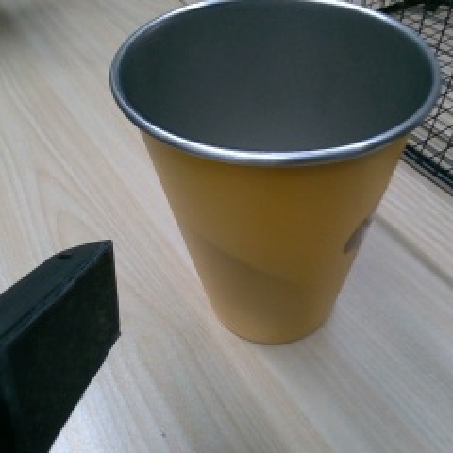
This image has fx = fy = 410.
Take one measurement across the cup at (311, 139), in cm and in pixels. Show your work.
Real span: about 7.8 cm
Edges: (171, 205), (439, 79)
Apparent span = sqrt((439 - 171)^2 + (205 - 79)^2) = 296 px
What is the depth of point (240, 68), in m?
0.152
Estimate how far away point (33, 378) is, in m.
0.063
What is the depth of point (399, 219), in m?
0.222
